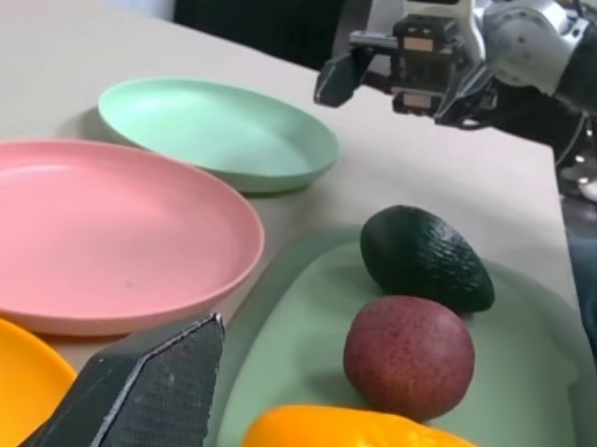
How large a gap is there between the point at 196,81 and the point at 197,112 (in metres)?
0.033

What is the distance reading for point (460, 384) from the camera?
0.878ft

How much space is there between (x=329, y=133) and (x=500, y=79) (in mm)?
166

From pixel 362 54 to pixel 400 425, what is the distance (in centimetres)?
29.5

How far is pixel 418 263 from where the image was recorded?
1.158ft

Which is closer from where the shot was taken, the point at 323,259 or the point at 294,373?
the point at 294,373

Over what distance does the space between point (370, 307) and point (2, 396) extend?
6.00 inches

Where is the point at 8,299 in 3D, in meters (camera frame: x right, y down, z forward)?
(-0.132, 0.036, 0.309)

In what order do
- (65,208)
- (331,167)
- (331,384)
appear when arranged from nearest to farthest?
(331,384), (65,208), (331,167)

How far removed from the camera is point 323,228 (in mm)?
435

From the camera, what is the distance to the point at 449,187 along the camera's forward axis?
0.562 meters

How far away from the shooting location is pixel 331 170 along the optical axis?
0.537 metres

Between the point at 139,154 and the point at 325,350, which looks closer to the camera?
the point at 325,350

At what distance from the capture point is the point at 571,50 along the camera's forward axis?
1.321 ft

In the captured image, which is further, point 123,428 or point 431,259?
point 431,259

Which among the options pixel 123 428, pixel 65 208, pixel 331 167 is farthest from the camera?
pixel 331 167

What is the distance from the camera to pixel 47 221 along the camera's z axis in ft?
1.233

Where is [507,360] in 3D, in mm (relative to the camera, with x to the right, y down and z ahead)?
(117, 77, 342)

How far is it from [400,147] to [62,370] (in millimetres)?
437

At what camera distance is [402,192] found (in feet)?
1.723

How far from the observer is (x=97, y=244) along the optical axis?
0.366 m

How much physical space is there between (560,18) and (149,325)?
0.318 m

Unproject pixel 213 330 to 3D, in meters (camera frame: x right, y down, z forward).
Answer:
(-0.013, 0.016, 0.099)
